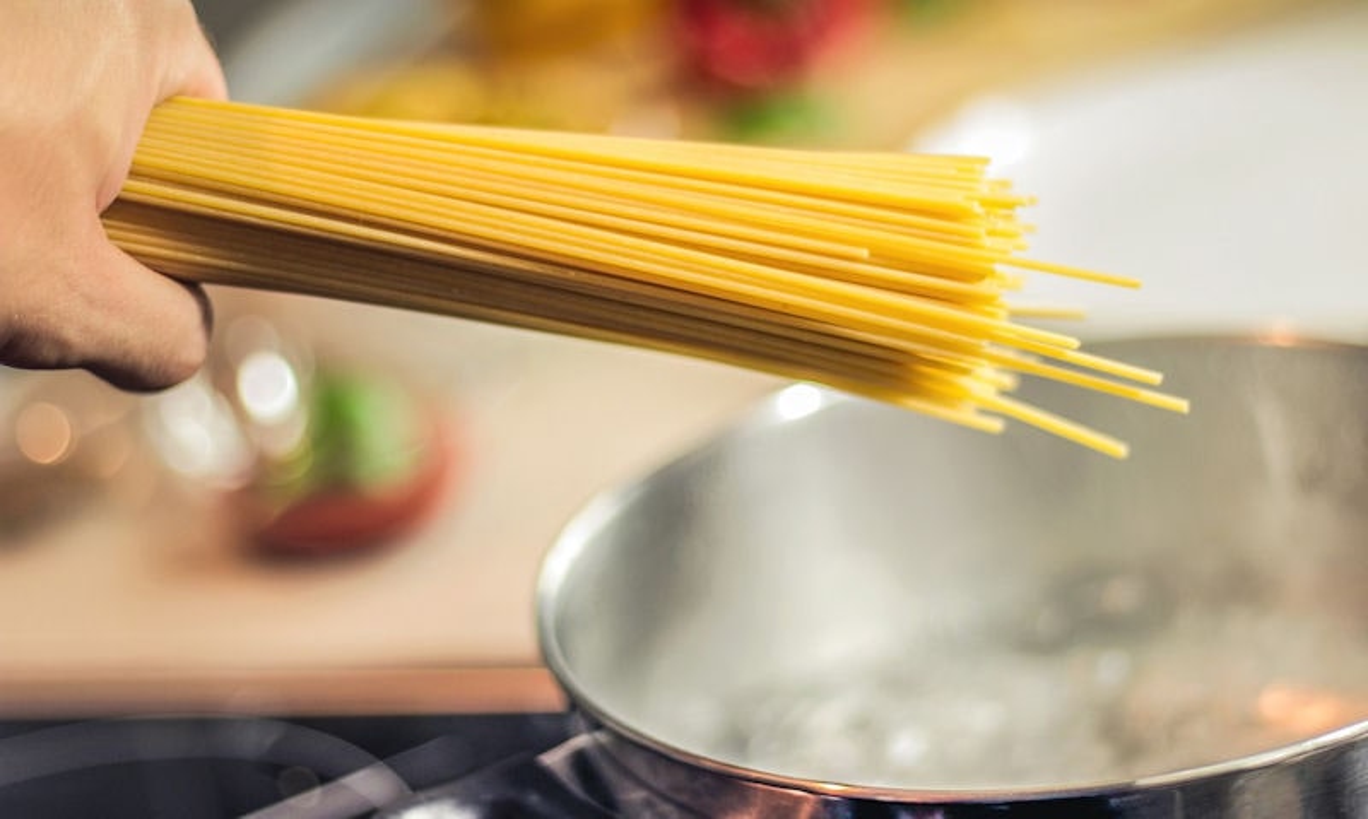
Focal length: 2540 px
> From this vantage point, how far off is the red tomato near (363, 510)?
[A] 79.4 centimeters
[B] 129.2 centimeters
A
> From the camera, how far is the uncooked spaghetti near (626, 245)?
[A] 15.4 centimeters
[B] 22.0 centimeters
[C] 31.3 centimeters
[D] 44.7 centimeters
D
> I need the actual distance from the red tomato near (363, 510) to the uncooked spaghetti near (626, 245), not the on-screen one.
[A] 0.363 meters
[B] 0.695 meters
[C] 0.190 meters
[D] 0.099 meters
A
